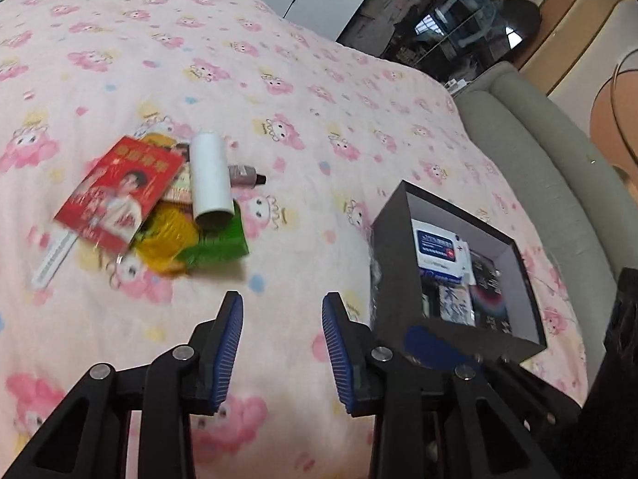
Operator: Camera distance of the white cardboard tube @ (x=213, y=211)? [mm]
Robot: Its depth is about 271 mm.
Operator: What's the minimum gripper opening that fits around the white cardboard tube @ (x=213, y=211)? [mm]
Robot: Around 40 mm, I'd say.
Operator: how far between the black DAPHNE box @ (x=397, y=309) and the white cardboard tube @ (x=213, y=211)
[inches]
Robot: About 8.9 in, straight-line.
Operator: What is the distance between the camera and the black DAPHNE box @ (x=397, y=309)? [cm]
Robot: 29.0 cm or so.
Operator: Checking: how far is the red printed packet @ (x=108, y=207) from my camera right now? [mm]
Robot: 240 mm from the camera.
